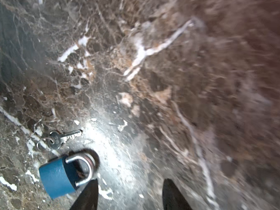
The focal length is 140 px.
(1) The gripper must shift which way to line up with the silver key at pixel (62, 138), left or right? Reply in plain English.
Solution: Horizontally, the silver key at pixel (62, 138) is offset from the gripper to the left.
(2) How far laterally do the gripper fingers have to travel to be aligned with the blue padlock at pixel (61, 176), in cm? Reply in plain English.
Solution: With respect to the gripper tips, the lateral displacement of the blue padlock at pixel (61, 176) is 7.0 centimetres to the left.
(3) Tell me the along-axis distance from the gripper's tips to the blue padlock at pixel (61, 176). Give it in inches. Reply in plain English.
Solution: Only counting the approach direction, the blue padlock at pixel (61, 176) is forward of the fingertip plane by 1.6 inches.
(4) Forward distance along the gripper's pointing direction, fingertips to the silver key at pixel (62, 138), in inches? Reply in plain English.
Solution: The axial distance from the jaws to the silver key at pixel (62, 138) is 2.5 inches.
